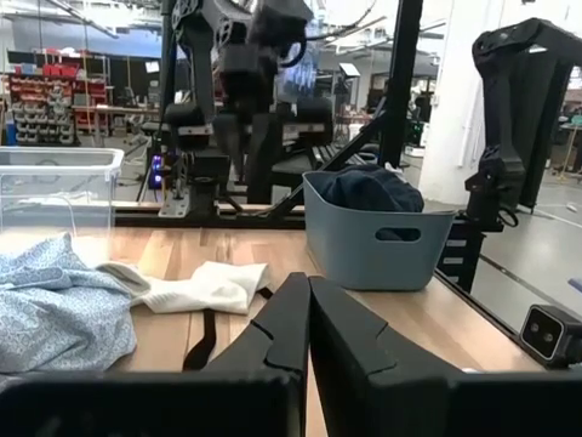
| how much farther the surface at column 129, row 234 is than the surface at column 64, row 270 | 0.353 m |
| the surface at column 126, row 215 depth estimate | 0.781 m |
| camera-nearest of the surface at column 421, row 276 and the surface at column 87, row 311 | The surface at column 87, row 311 |
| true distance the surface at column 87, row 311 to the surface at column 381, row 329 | 0.331 m |
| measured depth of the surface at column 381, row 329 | 0.073 m |
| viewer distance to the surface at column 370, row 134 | 0.831 m |
